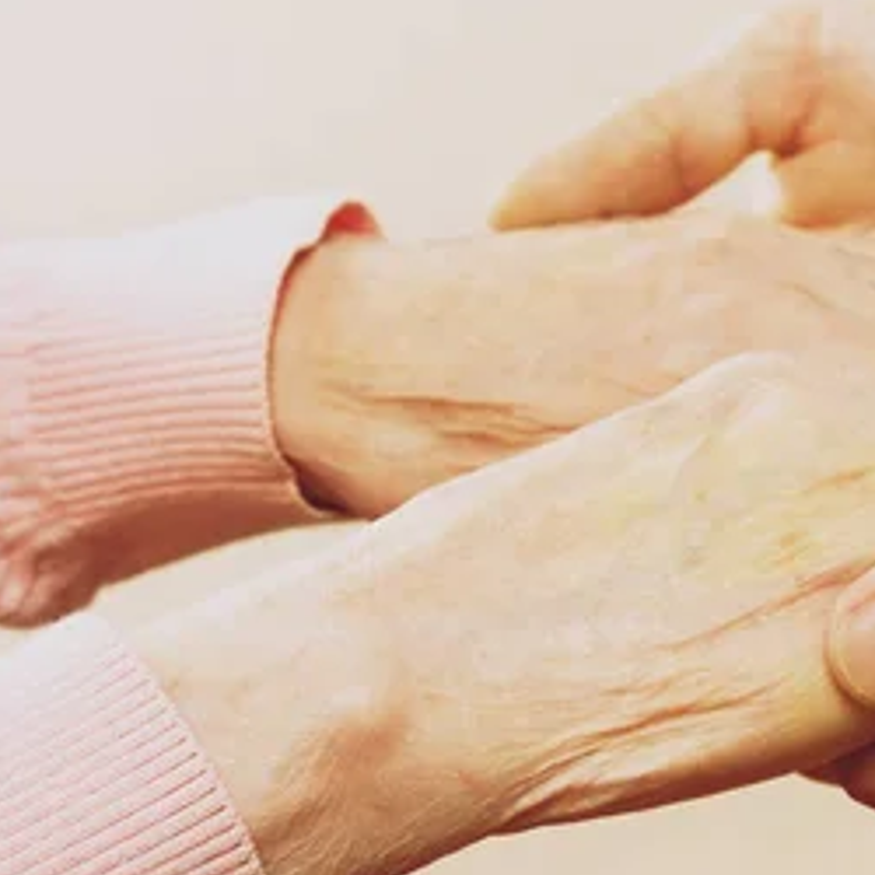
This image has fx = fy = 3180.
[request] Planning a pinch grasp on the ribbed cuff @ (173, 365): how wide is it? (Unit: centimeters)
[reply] 7cm
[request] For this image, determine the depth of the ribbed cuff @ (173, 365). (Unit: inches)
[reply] 23in
